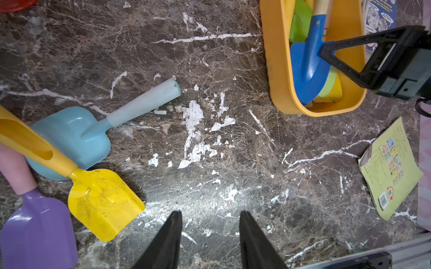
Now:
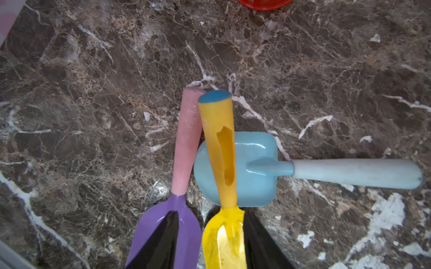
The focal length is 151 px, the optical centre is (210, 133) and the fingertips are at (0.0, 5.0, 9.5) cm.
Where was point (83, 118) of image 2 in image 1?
out of view
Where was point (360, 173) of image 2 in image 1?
[145, 100]
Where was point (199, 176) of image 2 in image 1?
[37, 169]
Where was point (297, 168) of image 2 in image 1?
[108, 119]
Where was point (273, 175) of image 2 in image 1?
[103, 133]
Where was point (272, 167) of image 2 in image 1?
[93, 128]
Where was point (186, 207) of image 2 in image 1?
[47, 198]
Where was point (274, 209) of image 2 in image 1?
[121, 155]
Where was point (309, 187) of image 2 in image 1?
[137, 127]
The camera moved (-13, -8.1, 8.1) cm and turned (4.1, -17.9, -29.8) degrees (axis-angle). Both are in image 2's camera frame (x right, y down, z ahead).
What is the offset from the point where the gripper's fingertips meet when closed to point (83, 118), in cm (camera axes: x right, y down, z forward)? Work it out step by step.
In image 1: out of view, so can't triangulate
Estimated depth ≈ 17.7 cm
Right of the camera ≈ -14.9 cm
Down from the camera ≈ -1.6 cm
From the fingertips = (right, down, depth) − fingertips = (-14.9, -1.6, 17.7) − (0.0, 5.0, 9.5) = (-14.9, -6.6, 8.2) cm
Between the fingers? no
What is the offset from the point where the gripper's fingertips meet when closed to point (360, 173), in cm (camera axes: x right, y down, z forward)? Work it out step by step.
In image 1: (145, 100)
Lens distortion: small
Without the rotation = (145, 100) rotated by (-4.1, 17.9, 29.8) degrees = (214, 98)
Parallax in x = 214 − 360 = -146 px
Pixels from centre = 214 − 210 = 4 px
Depth = (focal length × move right − pixels from centre × move ahead) / parallax = (151 × (-13) − 4 × 8.1) / (-146) = (-1963 − 32.4) / (-146) = -1995.4 / (-146) = 13.7 cm
Right of the camera ≈ 13.7 cm
Down from the camera ≈ 3.4 cm
From the fingertips = (right, down, depth) − fingertips = (13.7, 3.4, 13.7) − (0.0, 5.0, 9.5) = (13.7, -1.6, 4.2) cm
Between the fingers? no
